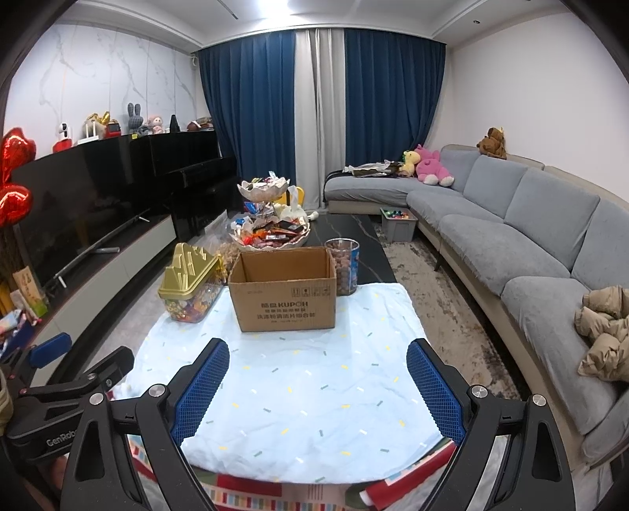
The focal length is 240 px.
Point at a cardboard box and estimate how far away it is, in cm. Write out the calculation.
Pixel: (282, 290)
Opposite edges: (230, 293), (335, 286)
Size in the image = sqrt((335 - 230)^2 + (293 - 286)^2) = 105 px
Actual size ≈ 22.7 cm
Depth = focal length * actual size / size in the image = 240 * 22.7 / 105 = 51.9 cm
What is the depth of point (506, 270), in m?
0.789
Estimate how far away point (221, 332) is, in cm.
56.8
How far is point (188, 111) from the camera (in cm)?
222.3
